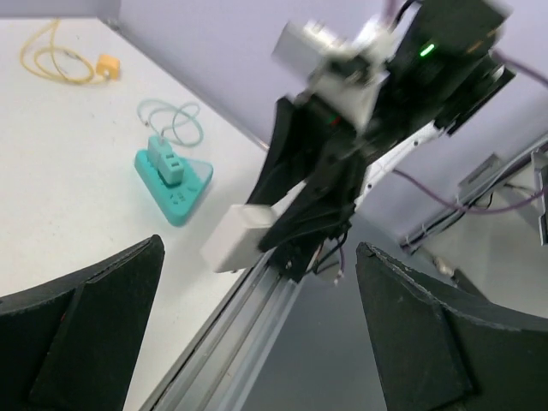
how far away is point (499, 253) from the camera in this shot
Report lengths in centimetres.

90.3 cm

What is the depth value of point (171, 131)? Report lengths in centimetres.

71.0 cm

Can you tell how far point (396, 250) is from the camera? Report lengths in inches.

33.9 in

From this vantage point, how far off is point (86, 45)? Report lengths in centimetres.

75.3 cm

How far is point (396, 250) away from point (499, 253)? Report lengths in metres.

0.302 m

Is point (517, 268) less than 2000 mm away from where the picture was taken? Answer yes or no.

yes

